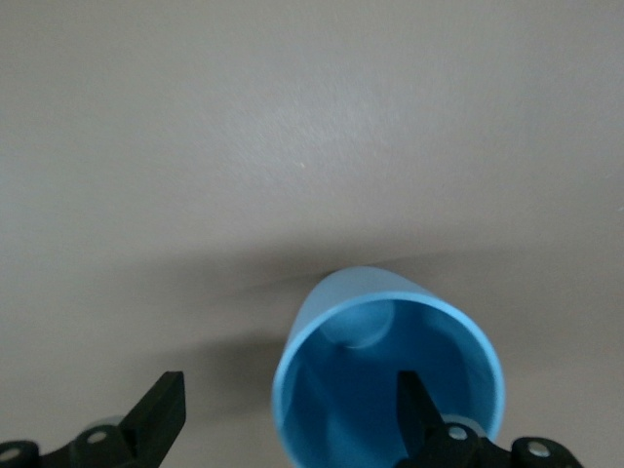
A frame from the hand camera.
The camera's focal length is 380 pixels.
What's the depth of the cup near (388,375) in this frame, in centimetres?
21.3 cm.

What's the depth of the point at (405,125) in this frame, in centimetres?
22.3 cm.

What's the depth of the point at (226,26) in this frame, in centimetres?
21.4 cm.

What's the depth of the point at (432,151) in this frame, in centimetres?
22.5 cm.

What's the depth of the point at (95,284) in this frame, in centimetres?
23.3 cm.

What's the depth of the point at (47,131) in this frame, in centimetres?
22.0 cm.

